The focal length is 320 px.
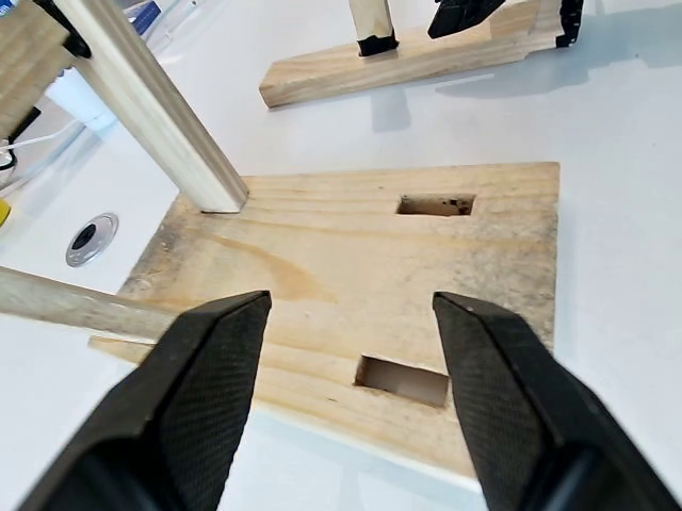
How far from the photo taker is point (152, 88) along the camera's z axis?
0.153m

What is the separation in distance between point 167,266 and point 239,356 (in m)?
0.150

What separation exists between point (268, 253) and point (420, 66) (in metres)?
0.179

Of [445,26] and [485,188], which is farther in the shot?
[445,26]

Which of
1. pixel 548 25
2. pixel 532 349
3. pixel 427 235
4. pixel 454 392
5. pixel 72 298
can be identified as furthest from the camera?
pixel 548 25

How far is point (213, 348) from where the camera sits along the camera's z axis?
66 mm

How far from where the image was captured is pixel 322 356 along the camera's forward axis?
5.37 inches

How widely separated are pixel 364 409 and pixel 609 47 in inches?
10.38

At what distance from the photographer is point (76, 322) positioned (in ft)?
0.389

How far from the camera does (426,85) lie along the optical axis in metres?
0.238

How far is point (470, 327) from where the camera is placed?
0.075 metres

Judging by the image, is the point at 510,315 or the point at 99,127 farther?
the point at 99,127

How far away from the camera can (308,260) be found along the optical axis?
0.536 feet

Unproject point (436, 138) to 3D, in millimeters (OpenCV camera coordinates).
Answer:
(57, -90, 209)

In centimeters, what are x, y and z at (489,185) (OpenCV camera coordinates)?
(6.6, -4.4, 15.2)

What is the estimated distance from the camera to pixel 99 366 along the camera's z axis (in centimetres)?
21.1

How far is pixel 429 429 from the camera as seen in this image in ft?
0.371

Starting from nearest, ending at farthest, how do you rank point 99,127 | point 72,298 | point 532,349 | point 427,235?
point 532,349
point 72,298
point 427,235
point 99,127

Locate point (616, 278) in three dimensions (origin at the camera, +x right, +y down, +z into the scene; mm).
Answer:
(112, 0, 135)

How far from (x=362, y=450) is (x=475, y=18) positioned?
246 millimetres

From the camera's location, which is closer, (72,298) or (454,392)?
(454,392)

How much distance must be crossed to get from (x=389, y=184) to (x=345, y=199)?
0.025 m

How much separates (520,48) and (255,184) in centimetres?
19.3
